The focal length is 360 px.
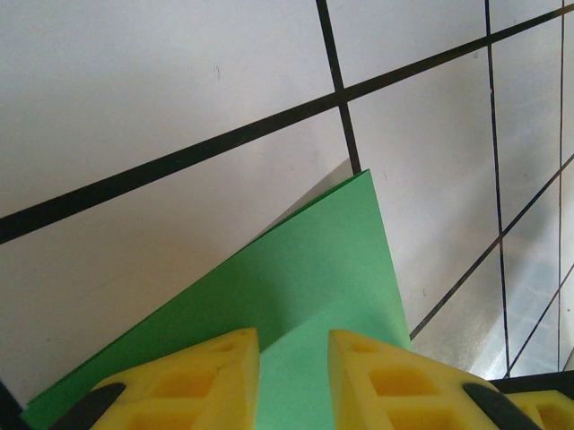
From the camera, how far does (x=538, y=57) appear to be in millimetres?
193

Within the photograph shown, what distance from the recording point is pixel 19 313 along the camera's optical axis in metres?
0.062

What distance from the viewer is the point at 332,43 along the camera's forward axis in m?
0.099

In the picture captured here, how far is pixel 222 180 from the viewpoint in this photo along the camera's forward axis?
0.083 meters

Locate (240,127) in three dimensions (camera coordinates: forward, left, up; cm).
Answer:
(8.5, 1.1, 2.1)

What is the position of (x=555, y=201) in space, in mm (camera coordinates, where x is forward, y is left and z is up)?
(246, -189, 11)

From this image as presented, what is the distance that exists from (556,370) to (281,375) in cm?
32.9

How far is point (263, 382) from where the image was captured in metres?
0.098

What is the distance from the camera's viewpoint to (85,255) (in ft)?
0.221

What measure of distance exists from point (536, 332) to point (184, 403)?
0.288m

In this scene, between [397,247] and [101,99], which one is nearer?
[101,99]

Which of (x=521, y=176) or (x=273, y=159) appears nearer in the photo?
(x=273, y=159)

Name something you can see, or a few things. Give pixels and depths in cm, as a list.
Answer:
- sheet (305, 269): 10.2 cm

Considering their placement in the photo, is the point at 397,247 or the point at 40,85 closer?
the point at 40,85

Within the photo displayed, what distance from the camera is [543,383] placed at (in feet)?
0.434

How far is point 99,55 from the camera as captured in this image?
64 millimetres

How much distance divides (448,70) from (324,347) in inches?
4.52

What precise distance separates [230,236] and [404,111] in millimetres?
79
